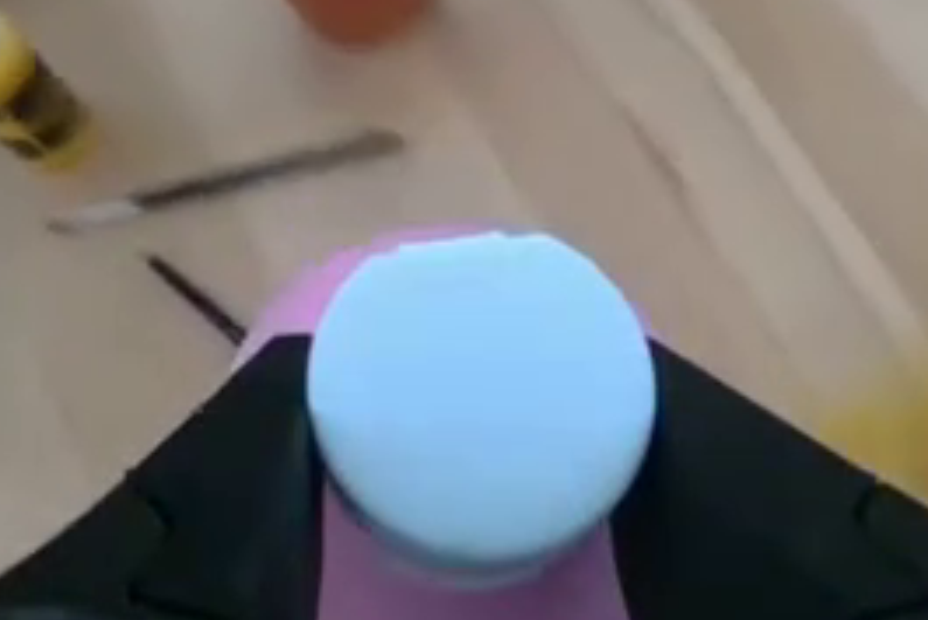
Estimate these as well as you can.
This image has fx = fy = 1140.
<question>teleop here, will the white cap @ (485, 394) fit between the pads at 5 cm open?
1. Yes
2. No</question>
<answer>1</answer>
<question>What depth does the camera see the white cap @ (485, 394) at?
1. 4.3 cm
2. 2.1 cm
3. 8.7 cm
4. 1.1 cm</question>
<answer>3</answer>
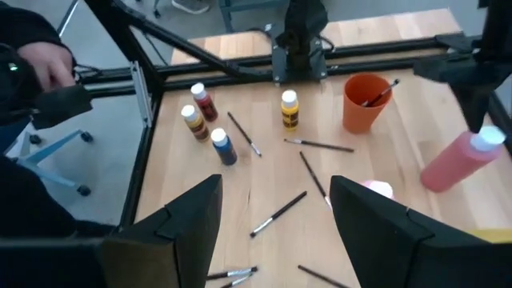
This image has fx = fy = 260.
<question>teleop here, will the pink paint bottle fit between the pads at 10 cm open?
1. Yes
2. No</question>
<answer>1</answer>
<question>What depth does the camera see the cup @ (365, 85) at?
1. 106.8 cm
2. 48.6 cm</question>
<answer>2</answer>
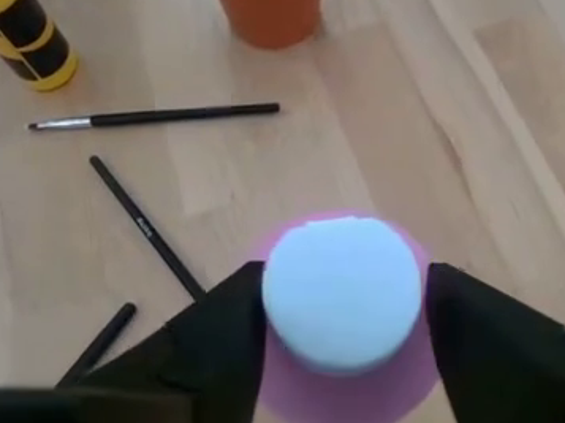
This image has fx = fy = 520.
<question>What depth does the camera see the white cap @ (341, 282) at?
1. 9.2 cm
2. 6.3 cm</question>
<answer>1</answer>
